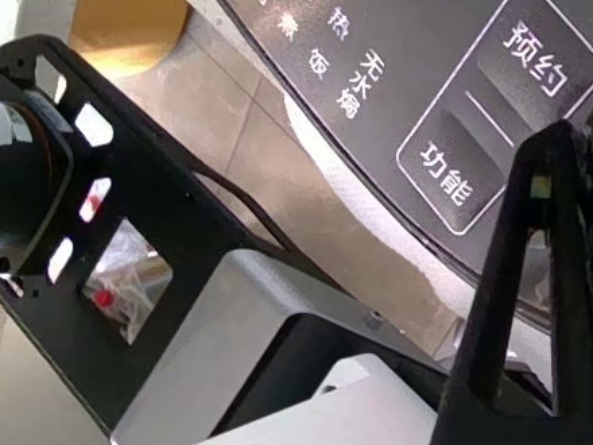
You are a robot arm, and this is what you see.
Estimate how far from the lens the spot at (471, 204) is.
Options: 15.3 cm | 8.5 cm
15.3 cm
how far the spot at (302, 81) from the spot at (471, 204)
Options: 6.6 cm | 3.2 cm | 4.6 cm | 2.3 cm
4.6 cm
What's the z-distance of the spot at (592, 287) from the camera?
Options: 99.9 cm | 21.0 cm | 45.8 cm | 9.6 cm
9.6 cm
i need the depth for the spot at (496, 12)
Options: 23.9 cm | 13.4 cm
13.4 cm
Quick one: depth of the spot at (302, 81)?
Options: 143.0 cm | 35.6 cm | 17.8 cm | 71.4 cm
17.8 cm
In the actual world, the spot at (592, 287) is how far from the spot at (496, 12)?
Options: 15.5 cm | 9.3 cm | 5.6 cm
5.6 cm
